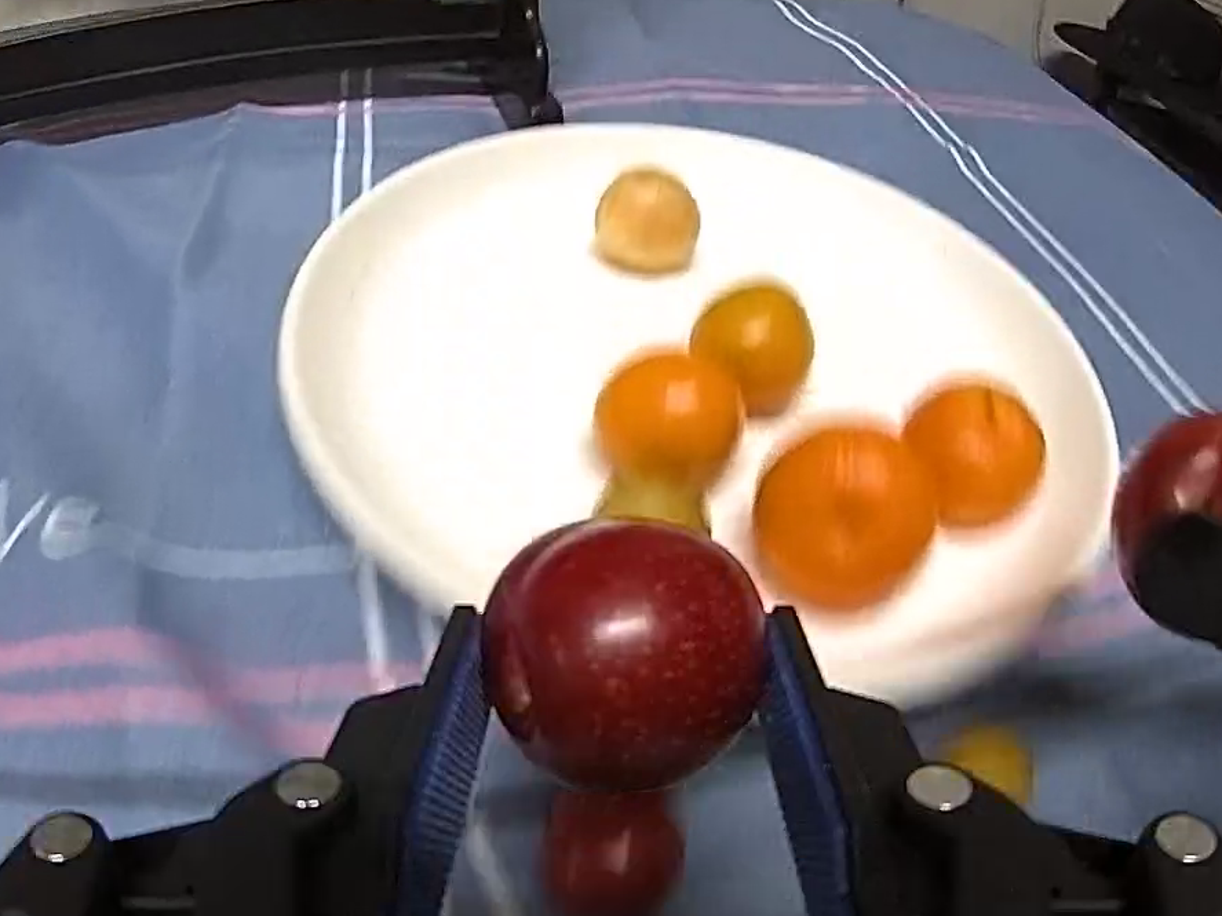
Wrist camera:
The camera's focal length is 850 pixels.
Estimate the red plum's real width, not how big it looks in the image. 1.4 in.
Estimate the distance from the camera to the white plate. 9.9 in.
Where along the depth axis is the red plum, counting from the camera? 3.7 in.
